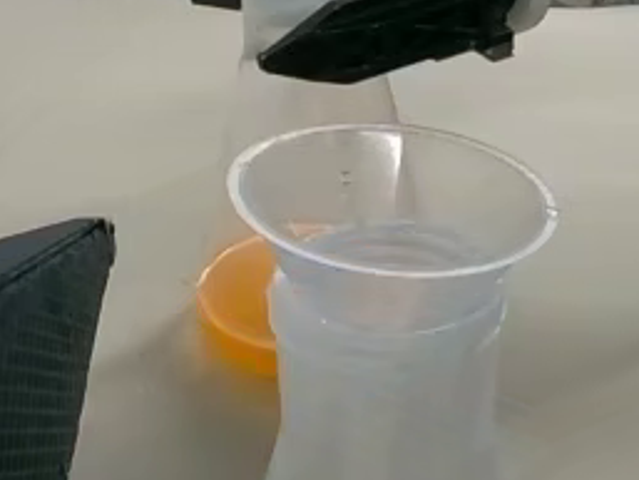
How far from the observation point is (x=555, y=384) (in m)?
0.322

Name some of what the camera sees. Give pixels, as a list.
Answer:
- funnel (391,207)

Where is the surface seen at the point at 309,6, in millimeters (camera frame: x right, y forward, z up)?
(-3, 312, 75)

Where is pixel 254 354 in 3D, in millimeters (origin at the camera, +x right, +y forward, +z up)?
(-21, 322, -37)

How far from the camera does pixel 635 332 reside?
0.344m

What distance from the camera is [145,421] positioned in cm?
30.9

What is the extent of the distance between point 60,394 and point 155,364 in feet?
0.828

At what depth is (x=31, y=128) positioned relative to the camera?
0.519 m

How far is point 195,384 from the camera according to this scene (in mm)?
325

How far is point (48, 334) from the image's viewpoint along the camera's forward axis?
84 mm

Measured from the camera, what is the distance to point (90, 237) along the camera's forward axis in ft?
0.326

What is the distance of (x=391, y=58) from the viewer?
318 mm
